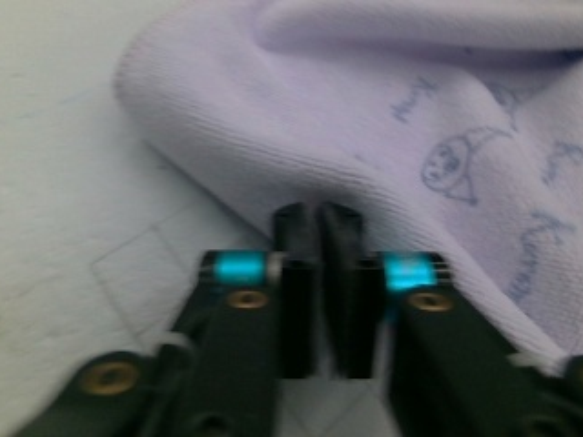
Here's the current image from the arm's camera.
<question>Who's farther from the camera here, pixel (x=252, y=203) or pixel (x=416, y=332)?</question>
<answer>pixel (x=252, y=203)</answer>
<question>Please estimate how far pixel (x=374, y=275) lies from pixel (x=155, y=77).</question>
<answer>around 69 mm</answer>
<question>Depth of pixel (x=143, y=81) from the viewer?</question>
<answer>around 95 mm</answer>
<question>what depth is pixel (x=374, y=275) at</question>
<answer>around 75 mm</answer>
